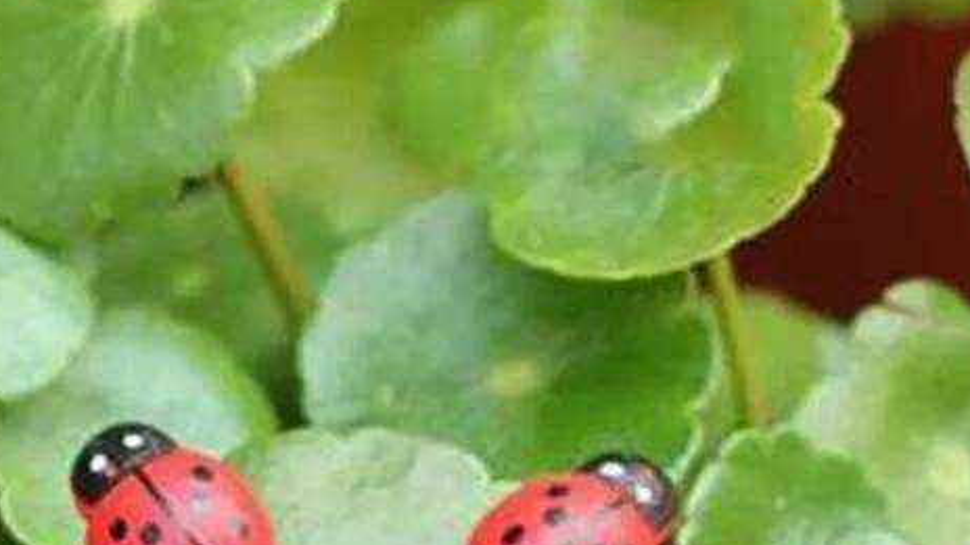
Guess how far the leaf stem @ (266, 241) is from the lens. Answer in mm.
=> 321 millimeters
